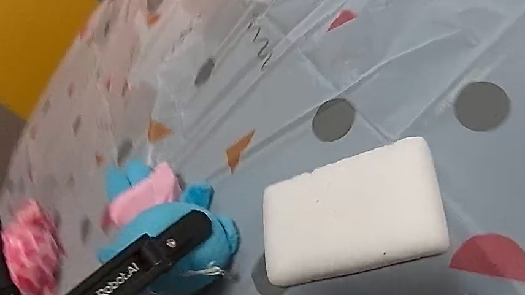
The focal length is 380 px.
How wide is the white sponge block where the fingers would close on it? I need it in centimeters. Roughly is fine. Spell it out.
Six centimetres.

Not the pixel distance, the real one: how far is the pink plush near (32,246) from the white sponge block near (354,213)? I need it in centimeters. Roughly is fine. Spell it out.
Thirty-nine centimetres.

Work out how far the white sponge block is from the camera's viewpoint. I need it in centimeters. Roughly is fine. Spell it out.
Eighteen centimetres.

